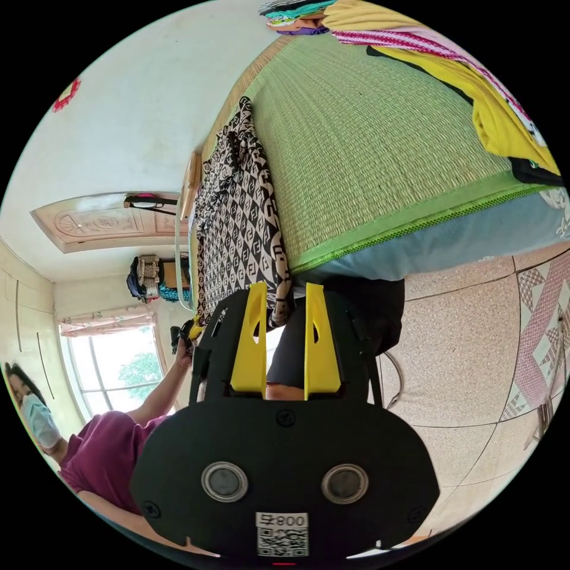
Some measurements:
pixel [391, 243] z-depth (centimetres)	12.8
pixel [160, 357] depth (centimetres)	216.2
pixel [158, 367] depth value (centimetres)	218.9
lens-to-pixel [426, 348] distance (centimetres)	47.6
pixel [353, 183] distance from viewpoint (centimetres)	14.0
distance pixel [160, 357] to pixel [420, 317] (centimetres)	327.2
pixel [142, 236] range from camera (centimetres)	142.1
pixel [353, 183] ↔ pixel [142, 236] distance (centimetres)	222.6
